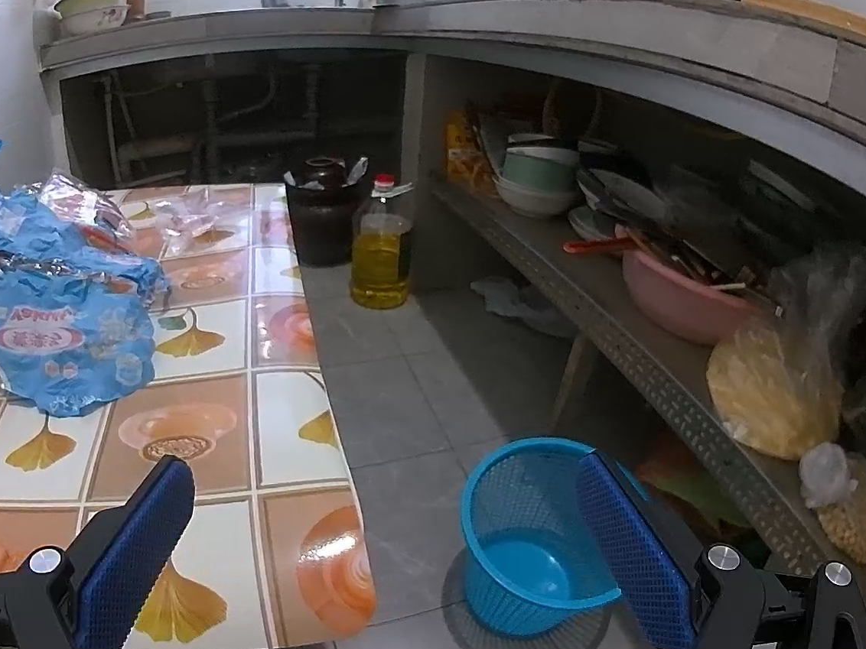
The true width of the oil bottle at 382,223 is 5.8 inches.
In terms of distance to the camera, between the blue basket at 535,569 and the blue plastic wrapper at 67,344 the larger belongs to the blue basket.
The depth of the oil bottle at 382,223 is 46.7 inches.
The actual length of the oil bottle at 382,223 is close to 14.1 inches.
